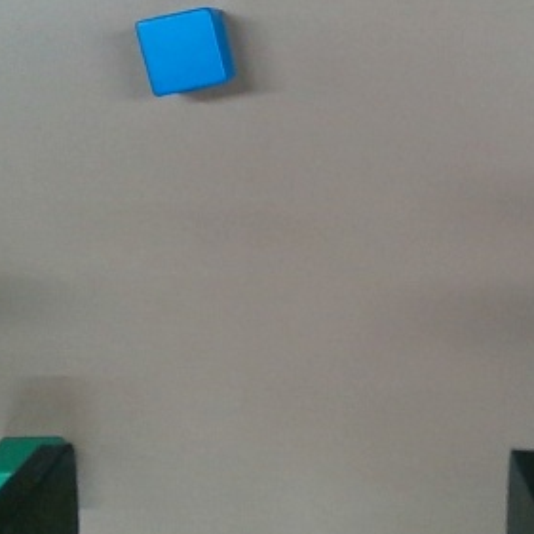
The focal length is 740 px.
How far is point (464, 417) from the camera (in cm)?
59.4
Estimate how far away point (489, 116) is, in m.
0.538
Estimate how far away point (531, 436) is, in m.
0.599
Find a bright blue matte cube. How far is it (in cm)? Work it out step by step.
Location: (185, 46)
Edge pixels: (145, 60), (227, 42)
Span in pixels = √((227 − 145)² + (60 − 42)²) = 84 px
True span ≈ 5.4 cm
Depth = focal length × true span ÷ span in pixels = 740 × 5.4 ÷ 84 = 47.6 cm
